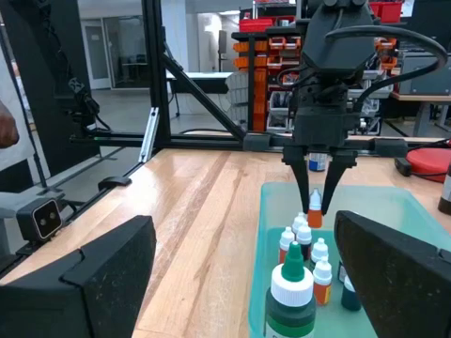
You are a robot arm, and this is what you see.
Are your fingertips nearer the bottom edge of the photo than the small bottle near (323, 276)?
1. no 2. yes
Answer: 1.
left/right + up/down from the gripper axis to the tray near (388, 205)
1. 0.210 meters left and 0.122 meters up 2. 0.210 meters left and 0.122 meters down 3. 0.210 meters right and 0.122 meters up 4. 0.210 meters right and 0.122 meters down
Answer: 4.
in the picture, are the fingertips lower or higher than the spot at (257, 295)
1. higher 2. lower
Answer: 1.
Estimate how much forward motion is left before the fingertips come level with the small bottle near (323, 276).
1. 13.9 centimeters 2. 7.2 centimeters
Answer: 1.
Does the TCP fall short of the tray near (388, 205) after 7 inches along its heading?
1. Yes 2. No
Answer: 1.
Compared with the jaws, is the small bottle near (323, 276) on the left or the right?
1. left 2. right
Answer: 2.
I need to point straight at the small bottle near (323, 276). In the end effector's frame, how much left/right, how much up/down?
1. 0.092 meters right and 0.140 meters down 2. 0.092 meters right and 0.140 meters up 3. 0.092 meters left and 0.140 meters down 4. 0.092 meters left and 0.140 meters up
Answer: 1.
